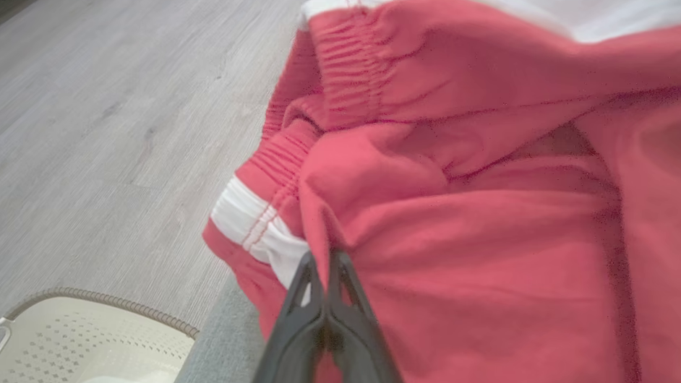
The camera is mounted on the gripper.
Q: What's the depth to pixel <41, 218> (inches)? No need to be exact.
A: Approx. 29 in
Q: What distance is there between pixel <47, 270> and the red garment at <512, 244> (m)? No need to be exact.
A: Approx. 0.83 m
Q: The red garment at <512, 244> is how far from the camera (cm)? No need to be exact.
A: Approx. 12 cm
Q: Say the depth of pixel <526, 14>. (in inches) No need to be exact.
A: Approx. 4 in
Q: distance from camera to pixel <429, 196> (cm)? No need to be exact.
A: Approx. 12 cm
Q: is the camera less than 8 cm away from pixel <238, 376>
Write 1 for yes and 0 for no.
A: 0
